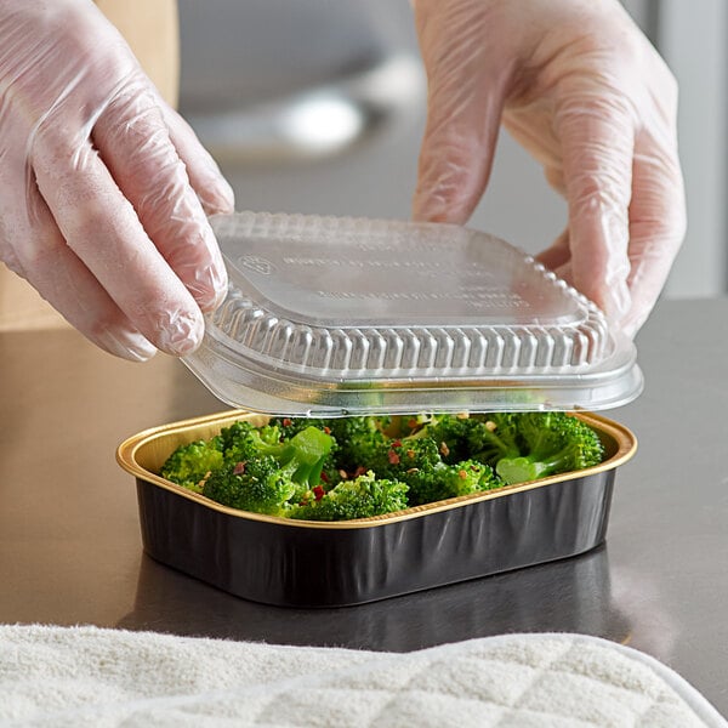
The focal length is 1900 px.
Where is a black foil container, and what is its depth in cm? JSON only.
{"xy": [364, 541], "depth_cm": 53.6}
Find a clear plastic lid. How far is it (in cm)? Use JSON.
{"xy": [402, 322], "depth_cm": 57.0}
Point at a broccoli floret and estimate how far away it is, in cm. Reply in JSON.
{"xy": [272, 473], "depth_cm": 54.6}
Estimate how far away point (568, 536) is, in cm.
58.1
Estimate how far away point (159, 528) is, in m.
0.570
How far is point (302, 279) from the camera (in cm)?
59.0
